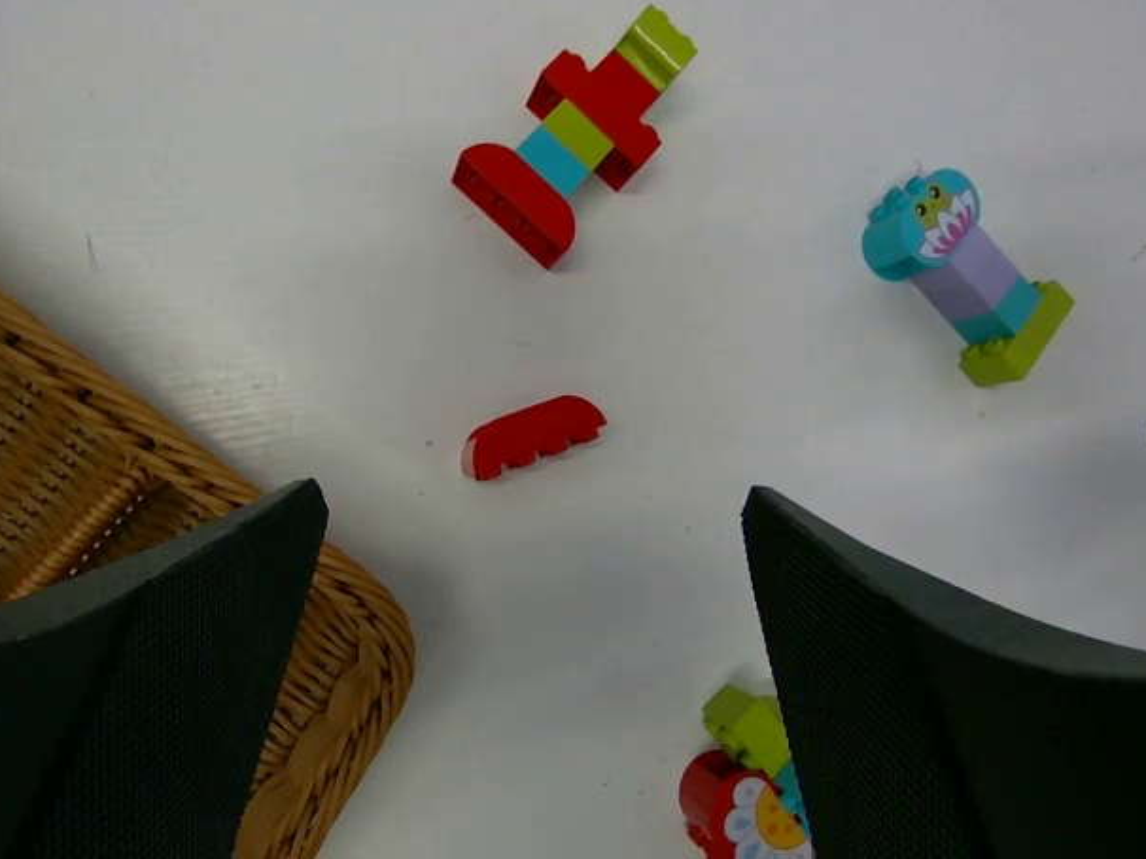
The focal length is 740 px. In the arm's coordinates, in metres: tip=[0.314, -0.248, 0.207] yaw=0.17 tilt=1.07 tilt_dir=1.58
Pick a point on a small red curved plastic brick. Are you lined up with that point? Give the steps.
Small red curved plastic brick: pixel (564, 422)
Going straight down, the gripper lands at: (422, 516)
Error right in the image: about 0.057 m
Error up in the image: about 0.042 m
Image right, in the arm's axes = (cos(yaw), sin(yaw)) = (cos(0.17), sin(0.17)) = (0.986, 0.169)
Image up, in the arm's axes = (-sin(yaw), cos(yaw)) = (-0.169, 0.986)
Move = error right * image right + error up * image up = 0.057 * (0.986, 0.169) + 0.042 * (-0.169, 0.986) = (0.049, 0.051) m
Goal = tip + move = (0.314, -0.248) + (0.049, 0.051) = (0.363, -0.197) m
Distance to move = sqrt(0.049^2 + 0.051^2) = 0.071 m
Lined up (within 0.02 m)? 0.071 >= 0.02, so no
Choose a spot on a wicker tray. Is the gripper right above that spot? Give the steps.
Wicker tray: pixel (76, 479)
Going straight down, the gripper lands at: (422, 516)
Error right in the image: about -0.137 m
Error up in the image: about 0.011 m
Image right, in the arm's axes = (cos(yaw), sin(yaw)) = (cos(0.17), sin(0.17)) = (0.986, 0.169)
Image up, in the arm's axes = (-sin(yaw), cos(yaw)) = (-0.169, 0.986)
Move = error right * image right + error up * image up = -0.137 * (0.986, 0.169) + 0.011 * (-0.169, 0.986) = (-0.137, -0.012) m
Goal = tip + move = (0.314, -0.248) + (-0.137, -0.012) = (0.177, -0.260) m
Distance to move = sqrt((-0.137)^2 + (-0.012)^2) = 0.138 m
Lined up (within 0.02 m)? 0.138 >= 0.02, so no
